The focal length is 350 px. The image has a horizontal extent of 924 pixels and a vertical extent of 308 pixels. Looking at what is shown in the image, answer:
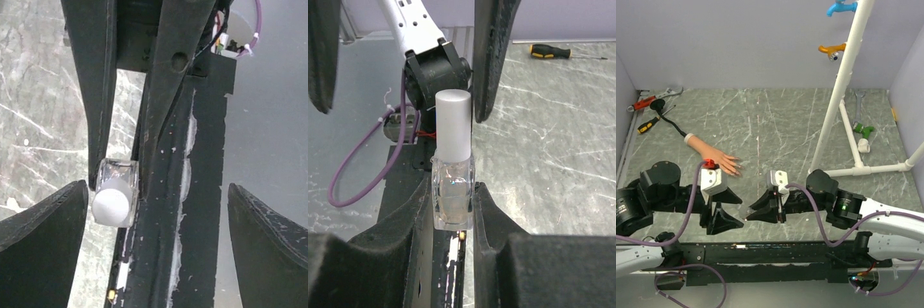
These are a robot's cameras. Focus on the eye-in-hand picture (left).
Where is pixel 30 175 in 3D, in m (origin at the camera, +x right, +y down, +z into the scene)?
(-0.151, 0.027, 0.434)

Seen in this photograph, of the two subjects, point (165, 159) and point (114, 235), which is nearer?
point (114, 235)

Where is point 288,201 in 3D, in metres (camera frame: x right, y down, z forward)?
(0.187, 0.066, 0.473)

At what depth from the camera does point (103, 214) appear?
163 mm

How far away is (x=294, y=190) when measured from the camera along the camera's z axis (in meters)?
0.48

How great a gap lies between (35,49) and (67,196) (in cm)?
42.7

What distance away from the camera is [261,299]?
3.63 inches

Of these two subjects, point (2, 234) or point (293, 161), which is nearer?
point (2, 234)

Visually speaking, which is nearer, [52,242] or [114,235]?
[52,242]

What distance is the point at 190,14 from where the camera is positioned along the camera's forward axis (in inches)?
5.37

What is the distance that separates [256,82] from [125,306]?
37.0cm

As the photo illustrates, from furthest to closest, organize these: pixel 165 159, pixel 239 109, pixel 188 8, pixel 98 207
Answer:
pixel 239 109
pixel 165 159
pixel 98 207
pixel 188 8

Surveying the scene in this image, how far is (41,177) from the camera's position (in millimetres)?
435

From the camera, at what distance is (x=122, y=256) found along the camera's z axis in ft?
1.37

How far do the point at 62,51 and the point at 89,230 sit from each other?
0.26 m

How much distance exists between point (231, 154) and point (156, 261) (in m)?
0.18

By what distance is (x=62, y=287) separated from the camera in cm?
11.9

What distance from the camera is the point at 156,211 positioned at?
0.44 m

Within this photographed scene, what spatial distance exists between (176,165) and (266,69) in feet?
0.74

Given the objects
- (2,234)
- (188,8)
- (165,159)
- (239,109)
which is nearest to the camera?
(2,234)

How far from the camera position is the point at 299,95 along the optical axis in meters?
0.54

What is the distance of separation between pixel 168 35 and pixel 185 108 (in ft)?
1.16

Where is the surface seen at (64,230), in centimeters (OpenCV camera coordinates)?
(-3.0, 2.6, 12.0)
